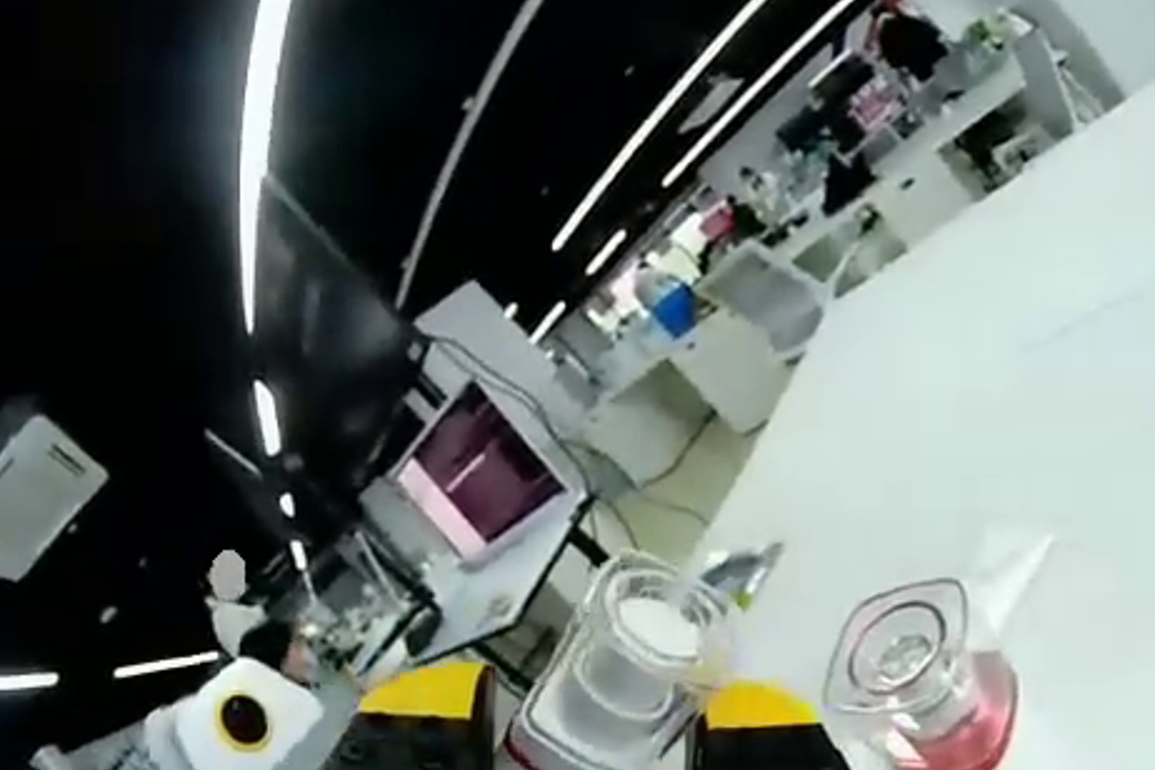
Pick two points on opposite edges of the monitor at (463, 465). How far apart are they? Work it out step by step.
Actual size ≈ 22.9 cm
Edge pixels: (428, 426), (520, 528)
Apparent size = √((520 − 428)² + (528 − 426)²) = 137 px
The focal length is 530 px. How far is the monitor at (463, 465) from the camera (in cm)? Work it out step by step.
Depth = focal length × actual size / apparent size = 530 × 22.9 / 137 = 88.6 cm
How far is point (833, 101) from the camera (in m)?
3.657
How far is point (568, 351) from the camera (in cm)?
526.0
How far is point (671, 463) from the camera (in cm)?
386.4
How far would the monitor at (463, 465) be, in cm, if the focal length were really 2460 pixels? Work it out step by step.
Depth = focal length × actual size / apparent size = 2460 × 22.9 / 137 = 411.2 cm
